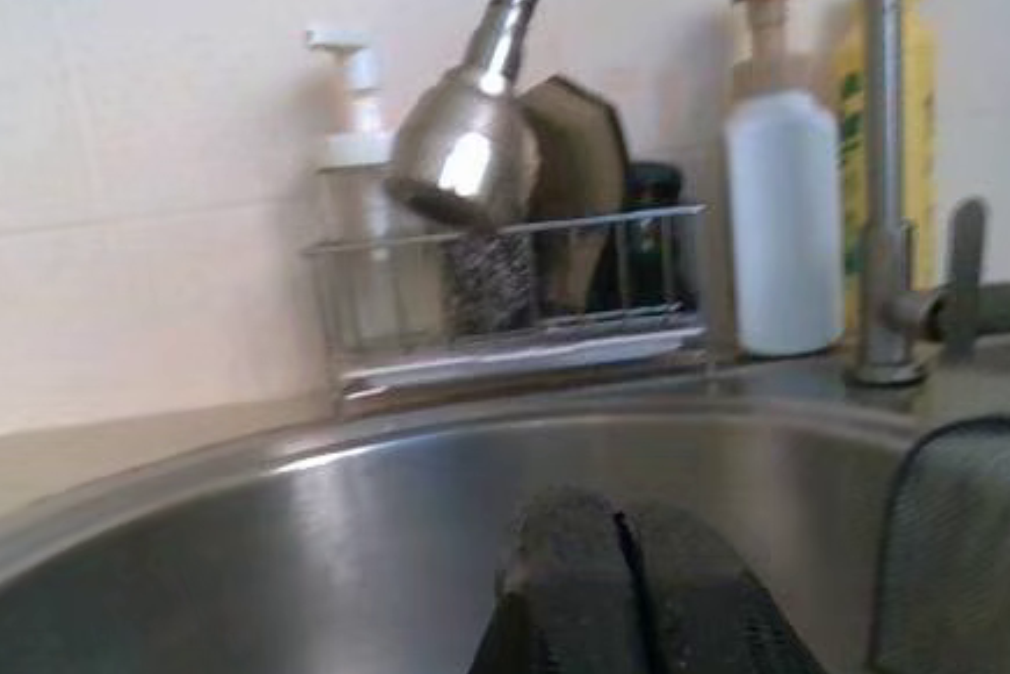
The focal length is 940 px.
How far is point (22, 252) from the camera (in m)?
0.493
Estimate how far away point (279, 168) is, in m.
0.493
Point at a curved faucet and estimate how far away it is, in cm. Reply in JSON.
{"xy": [463, 166], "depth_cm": 25.8}
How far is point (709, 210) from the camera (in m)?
0.490
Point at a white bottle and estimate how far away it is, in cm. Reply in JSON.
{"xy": [776, 131], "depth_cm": 45.6}
